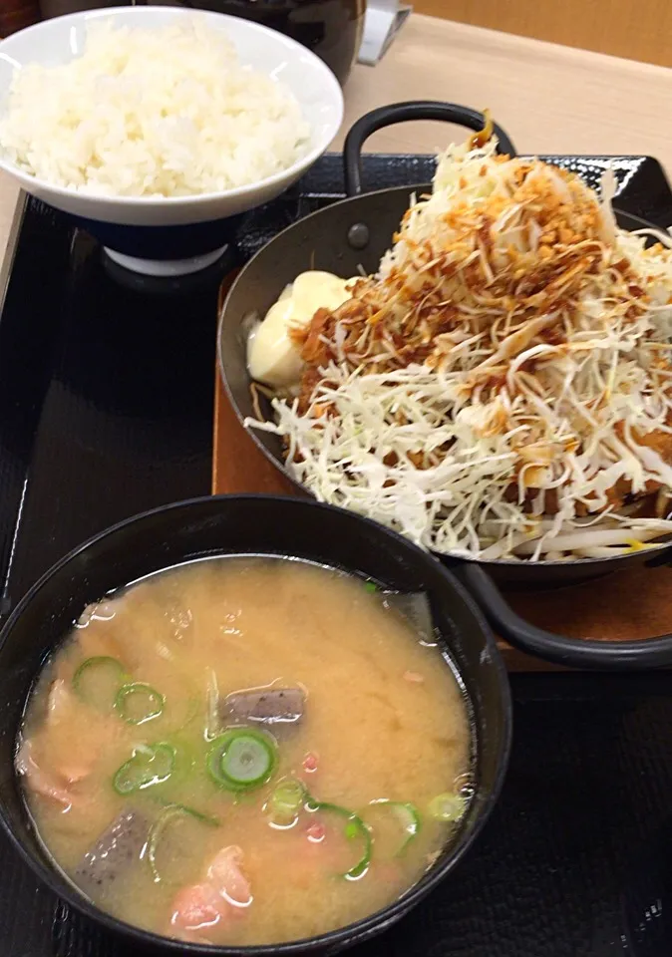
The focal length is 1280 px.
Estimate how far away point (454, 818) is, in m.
0.323
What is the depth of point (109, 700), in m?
0.336
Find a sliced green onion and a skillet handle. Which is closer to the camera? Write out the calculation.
Sliced green onion: pixel (349, 832), depth ~ 31.9 cm
Skillet handle: pixel (407, 116), depth ~ 49.6 cm
Compare the depths: 31.9 < 49.6
Answer: sliced green onion
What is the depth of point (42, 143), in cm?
47.2
